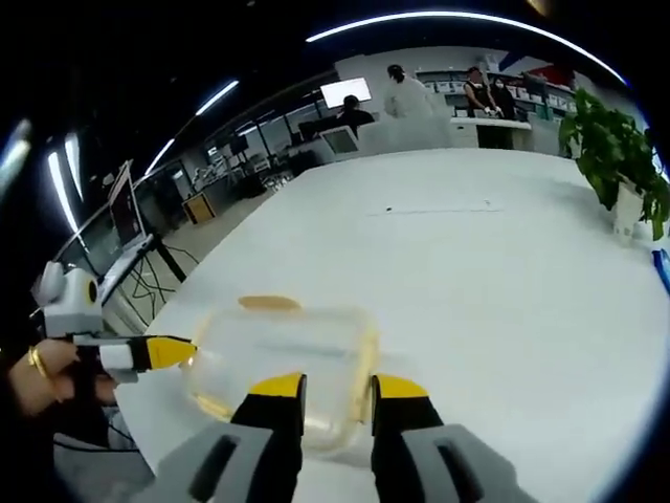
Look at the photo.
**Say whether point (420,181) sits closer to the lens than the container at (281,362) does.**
No.

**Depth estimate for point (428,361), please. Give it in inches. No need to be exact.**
Around 7 inches.

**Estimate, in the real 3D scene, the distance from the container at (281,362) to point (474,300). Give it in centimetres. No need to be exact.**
Around 23 centimetres.

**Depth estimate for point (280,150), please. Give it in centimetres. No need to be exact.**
Around 386 centimetres.

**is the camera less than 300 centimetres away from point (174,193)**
No.

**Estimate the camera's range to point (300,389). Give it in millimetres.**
Around 87 millimetres.

